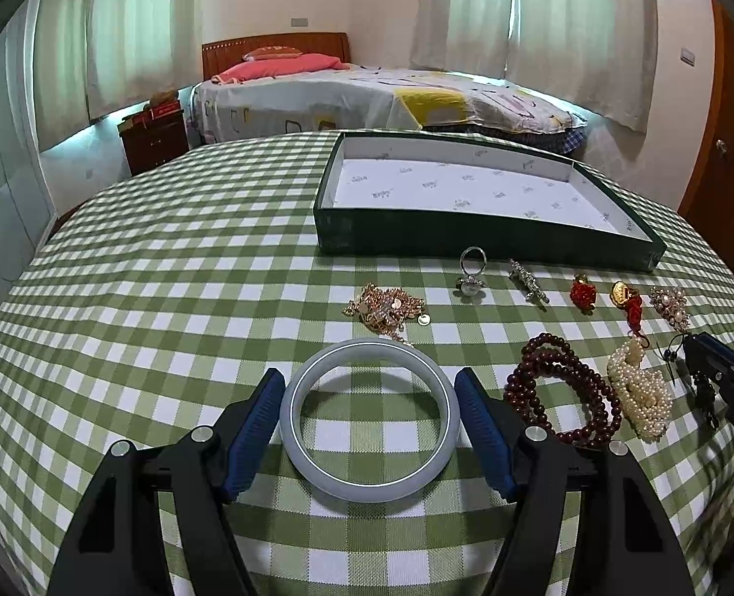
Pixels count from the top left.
**Question:** Could you tell me how far apart the point at (x=344, y=250) and the point at (x=475, y=345) really are, in meters? Round it. Just the number.
**Answer:** 0.11

**Question:** Looking at this photo, what's the depth of the point at (x=544, y=166), in meters? Round it. Just the number.
**Answer:** 0.34

**Question:** Determine whether the point at (x=309, y=72) or the point at (x=475, y=345) is closer to the camera.
**Answer:** point at (x=475, y=345)

**Question:** From this vantage point, how far off is the point at (x=411, y=356), in meters? Round it. Just the number.
**Answer:** 0.13

**Question:** When you look at this photo, can you tell me which of the two, the point at (x=510, y=298) or the point at (x=345, y=517), is positioned farther away from the camera that took it?
**Answer:** point at (x=510, y=298)

**Question:** Tell me the distance from the viewpoint to the point at (x=344, y=250). In meters, please. Round it. Just the number.
**Answer:** 0.20

**Question:** What is the direct line distance between the point at (x=510, y=298) and the point at (x=411, y=356), in meters? Round it. Just the number.
**Answer:** 0.09

**Question:** Any idea how far the point at (x=345, y=517) is from the point at (x=309, y=72), in meters? Round it. Just the number.
**Answer:** 2.20

